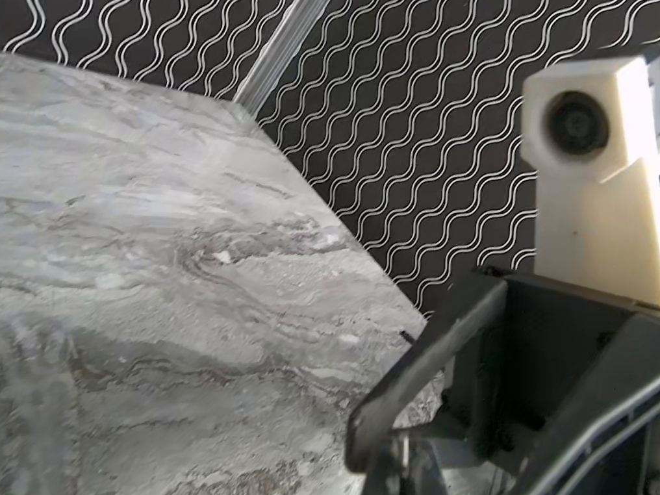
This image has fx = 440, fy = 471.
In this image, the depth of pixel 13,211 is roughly 16.2 in.
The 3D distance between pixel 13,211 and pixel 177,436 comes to 8.7 in.
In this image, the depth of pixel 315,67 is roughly 32.8 in.
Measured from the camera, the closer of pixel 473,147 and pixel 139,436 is pixel 139,436.
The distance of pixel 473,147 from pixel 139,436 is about 22.5 in.
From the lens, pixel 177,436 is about 14.2 in away.
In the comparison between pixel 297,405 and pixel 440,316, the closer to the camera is pixel 440,316.
